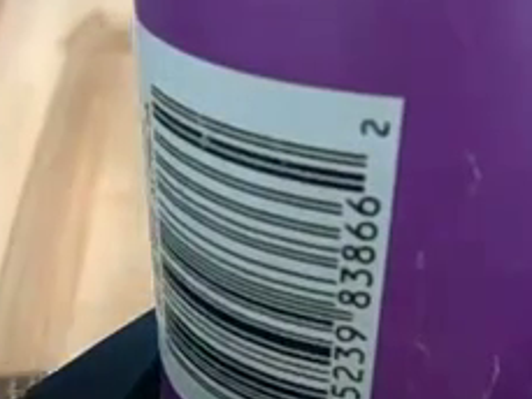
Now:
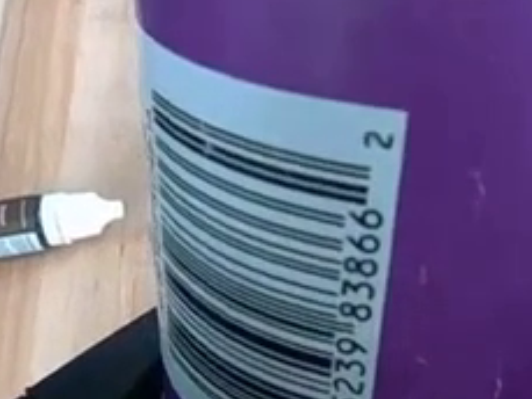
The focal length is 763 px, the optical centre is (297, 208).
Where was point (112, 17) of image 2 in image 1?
[126, 195]
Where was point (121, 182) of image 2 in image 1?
hidden
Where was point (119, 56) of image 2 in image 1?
[128, 232]
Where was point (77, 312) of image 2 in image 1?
out of view
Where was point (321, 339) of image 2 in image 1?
moved
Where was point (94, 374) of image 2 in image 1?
on the gripper
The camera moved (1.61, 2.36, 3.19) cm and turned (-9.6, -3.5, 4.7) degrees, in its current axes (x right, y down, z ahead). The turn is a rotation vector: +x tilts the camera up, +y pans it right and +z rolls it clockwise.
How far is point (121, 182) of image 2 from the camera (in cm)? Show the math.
Same point in image 1: hidden, so can't triangulate
Depth by eye ≈ 27.1 cm
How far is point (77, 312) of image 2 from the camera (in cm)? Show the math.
Same point in image 1: out of view, so can't triangulate
Depth by eye ≈ 24.9 cm
